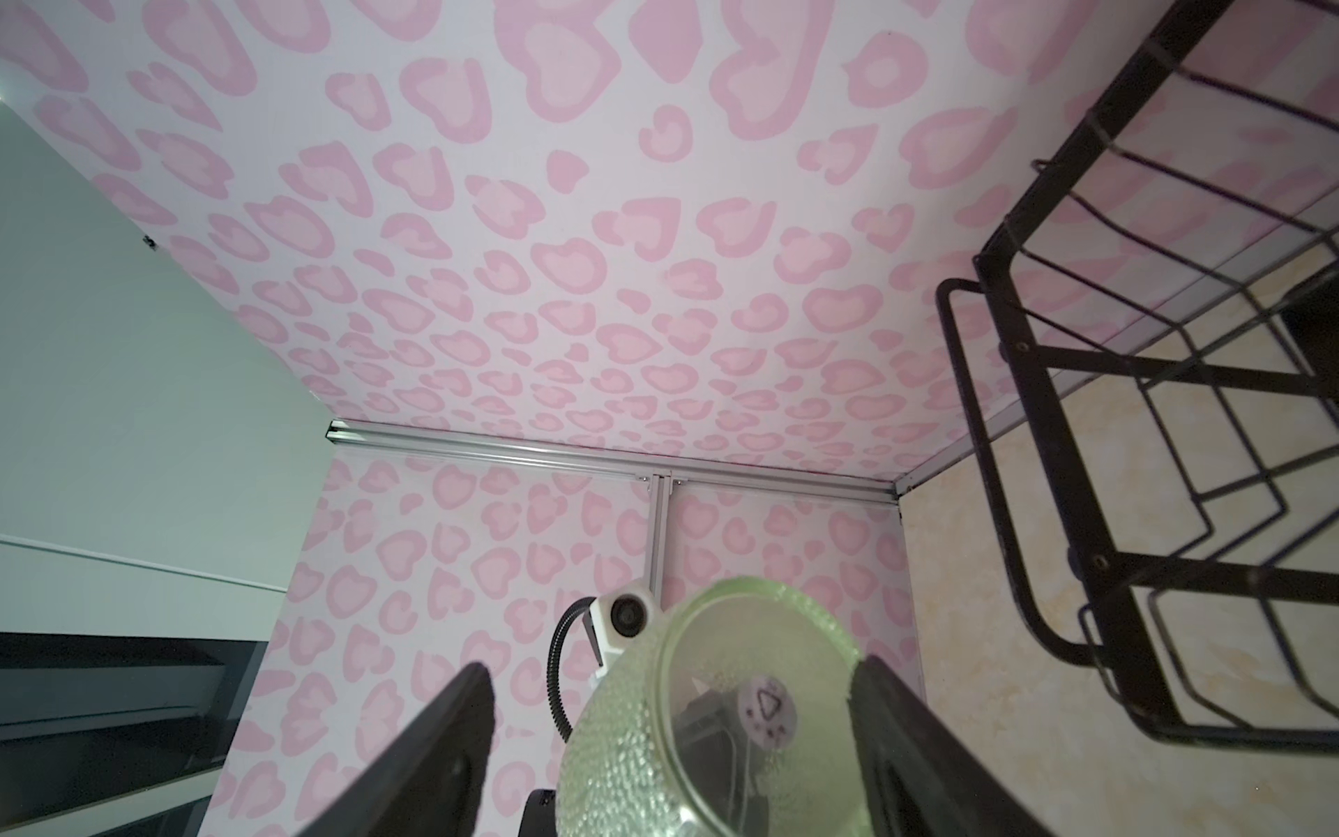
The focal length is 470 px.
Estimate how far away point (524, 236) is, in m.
0.426
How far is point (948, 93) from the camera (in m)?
0.285
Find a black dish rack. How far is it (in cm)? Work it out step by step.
Position in the image: (1123, 643)
Edges: (1137, 51), (1137, 725)
Size in pixels = 725 − 51 = 674 px
Real size ≈ 21.8 cm
Depth = focal length × real size / size in pixels = 470 × 21.8 / 674 = 15.2 cm
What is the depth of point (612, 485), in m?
0.801
